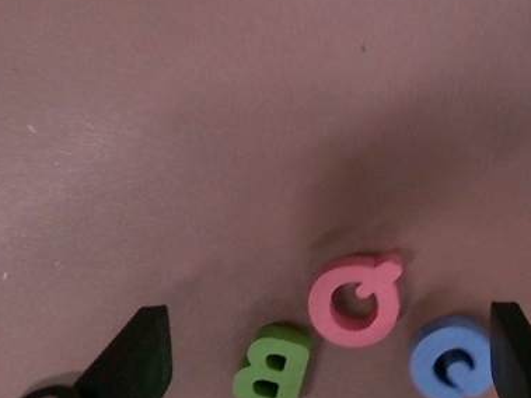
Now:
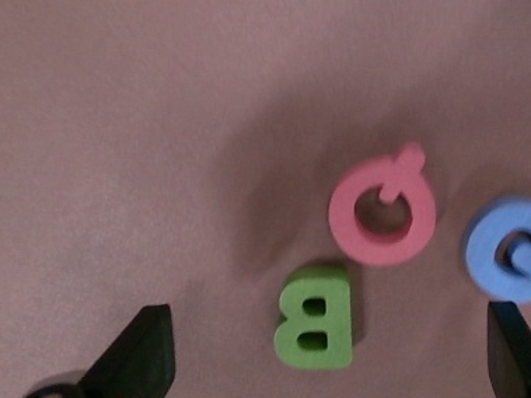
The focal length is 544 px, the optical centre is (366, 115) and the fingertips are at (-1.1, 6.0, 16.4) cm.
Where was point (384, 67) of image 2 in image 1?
[390, 187]
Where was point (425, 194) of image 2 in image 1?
[392, 299]
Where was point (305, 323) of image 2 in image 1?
[263, 372]
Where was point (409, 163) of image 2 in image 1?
[387, 272]
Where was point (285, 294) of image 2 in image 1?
[254, 345]
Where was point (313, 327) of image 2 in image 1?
[269, 377]
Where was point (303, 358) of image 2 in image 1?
out of view
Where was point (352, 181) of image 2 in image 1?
[336, 272]
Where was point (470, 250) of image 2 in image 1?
[415, 353]
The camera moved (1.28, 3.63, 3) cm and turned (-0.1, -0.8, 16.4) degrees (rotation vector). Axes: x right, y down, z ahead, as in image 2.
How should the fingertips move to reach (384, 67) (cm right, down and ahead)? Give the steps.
In image 1: (390, 187)
Lens distortion: small
Without the rotation = (390, 187) rotated by (0.1, 0.8, -16.4) degrees = (417, 175)
Disparity in y = 175 - 67 = 108 px
Pixels from centre = 175 - 115 = 60 px
Depth = (focal length × move down - pixels from centre × move ahead) / disparity = (544 × 3.63 - 60 × 3) / 108 = (1974.72 - 180) / 108 = 1794.72 / 108 = 16.6 cm
Right of the camera = (x - centre x) × depth / focal length = (384 - 366) × 16.6 / 544 = 0.5 cm
Down from the camera = (y - centre y) × depth / focal length = (67 - 115) × 16.6 / 544 = -1.5 cm
Offset = (right, down, depth) - fingertips = (0.5, -1.5, 16.6) - (-1.1, 6.0, 16.4) = (1.6, -7.5, 0.2) cm
Between the fingers? no
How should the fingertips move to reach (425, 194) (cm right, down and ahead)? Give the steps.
In image 1: (392, 299)
Lens distortion: small
Without the rotation = (392, 299) rotated by (0.1, 0.8, -16.4) degrees = (450, 282)
Disparity in y = 282 - 194 = 88 px
Pixels from centre = 282 - 115 = 167 px
Depth = (focal length × move down - pixels from centre × move ahead) / disparity = (544 × 3.63 - 167 × 3) / 88 = (1974.72 - 501) / 88 = 1473.72 / 88 = 16.7 cm
Right of the camera = (x - centre x) × depth / focal length = (425 - 366) × 16.7 / 544 = 1.8 cm
Down from the camera = (y - centre y) × depth / focal length = (194 - 115) × 16.7 / 544 = 2.4 cm
Offset = (right, down, depth) - fingertips = (1.8, 2.4, 16.7) - (-1.1, 6.0, 16.4) = (2.9, -3.6, 0.3) cm
Between the fingers? no
